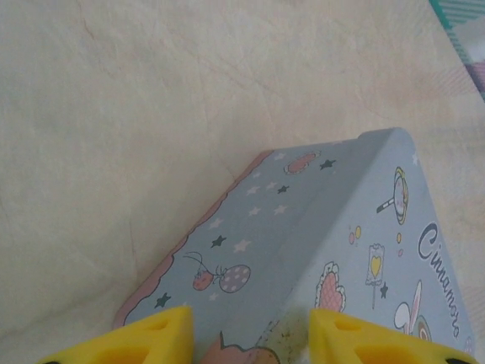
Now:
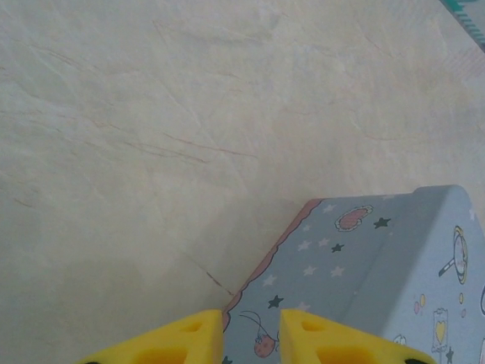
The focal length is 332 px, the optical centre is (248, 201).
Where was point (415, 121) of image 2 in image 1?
[405, 109]
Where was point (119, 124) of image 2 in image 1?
[186, 34]
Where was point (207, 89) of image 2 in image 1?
[252, 28]
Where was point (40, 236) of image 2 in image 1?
[119, 103]
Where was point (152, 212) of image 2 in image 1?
[200, 113]
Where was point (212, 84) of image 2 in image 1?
[256, 26]
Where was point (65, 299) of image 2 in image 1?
[129, 160]
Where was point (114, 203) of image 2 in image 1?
[174, 96]
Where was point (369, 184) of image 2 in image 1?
hidden
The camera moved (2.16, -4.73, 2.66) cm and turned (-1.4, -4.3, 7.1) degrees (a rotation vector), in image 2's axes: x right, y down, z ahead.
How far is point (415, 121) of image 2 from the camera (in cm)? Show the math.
Same point in image 1: (405, 109)
Lens distortion: small
Without the rotation = (405, 109) rotated by (1.4, 4.3, -7.1) degrees = (424, 75)
Disparity in y = 75 - 121 = -46 px
Pixels from centre = 75 - 201 = -126 px
Depth = (focal length · move down - pixels from centre · move ahead) / disparity = (332 · (-4.73) - (-126) · 2.66) / (-46) = (-1570.36 - (-335.16)) / (-46) = -1235.2 / (-46) = 26.9 cm
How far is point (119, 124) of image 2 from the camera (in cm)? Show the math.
Same point in image 1: (186, 34)
Lens distortion: small
Without the rotation = (186, 34) rotated by (1.4, 4.3, -7.1) degrees = (190, 34)
Disparity in y = 34 - 124 = -90 px
Pixels from centre = 34 - 201 = -167 px
Depth = (focal length · move down - pixels from centre · move ahead) / disparity = (332 · (-4.73) - (-167) · 2.66) / (-90) = (-1570.36 - (-444.22)) / (-90) = -1126.14 / (-90) = 12.5 cm
